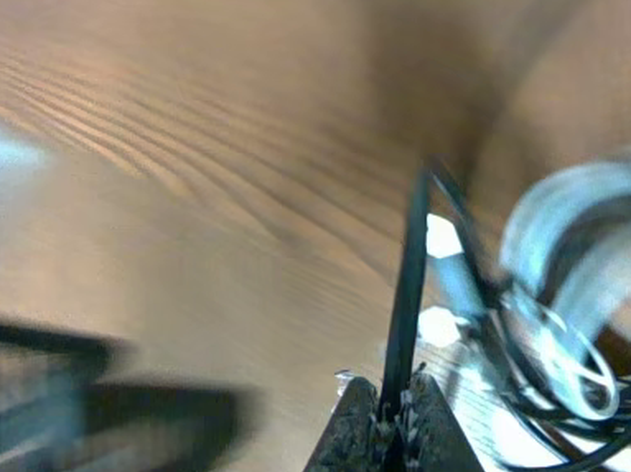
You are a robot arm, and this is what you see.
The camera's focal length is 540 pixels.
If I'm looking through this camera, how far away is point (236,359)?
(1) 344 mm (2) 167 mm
1
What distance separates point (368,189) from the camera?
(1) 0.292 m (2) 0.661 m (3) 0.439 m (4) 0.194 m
1
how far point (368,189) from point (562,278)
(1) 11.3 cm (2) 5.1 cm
1
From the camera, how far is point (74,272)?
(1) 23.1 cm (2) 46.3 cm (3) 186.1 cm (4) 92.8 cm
2
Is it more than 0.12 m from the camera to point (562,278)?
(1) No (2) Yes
2
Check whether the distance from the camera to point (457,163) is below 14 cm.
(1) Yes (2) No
2
